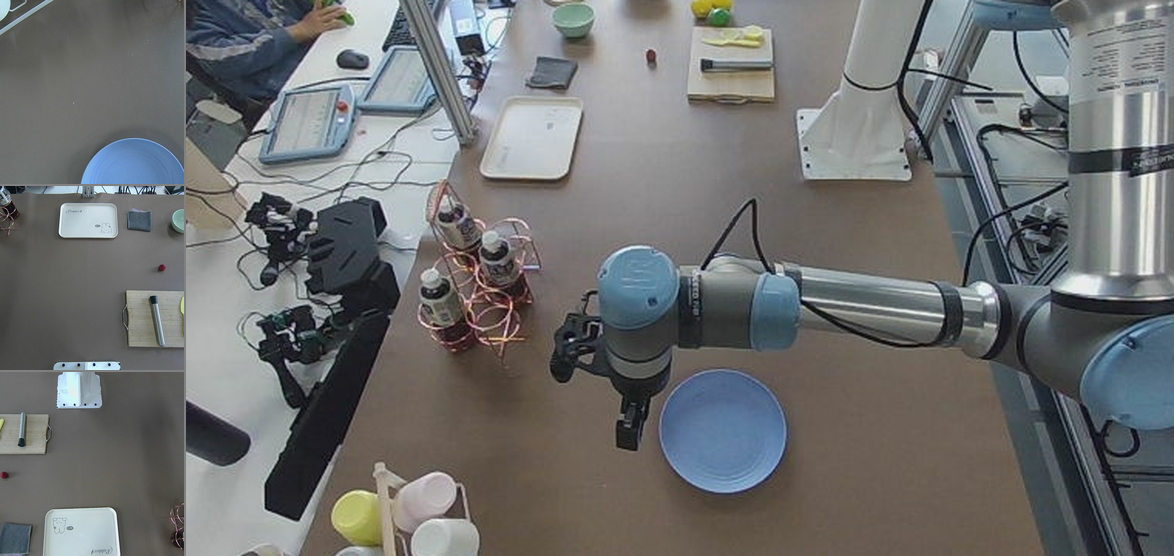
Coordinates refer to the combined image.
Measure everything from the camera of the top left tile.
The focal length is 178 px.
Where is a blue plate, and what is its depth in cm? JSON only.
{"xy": [135, 163], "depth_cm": 39.1}
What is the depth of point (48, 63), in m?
0.406
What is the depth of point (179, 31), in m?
0.409
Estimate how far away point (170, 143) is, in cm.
39.6
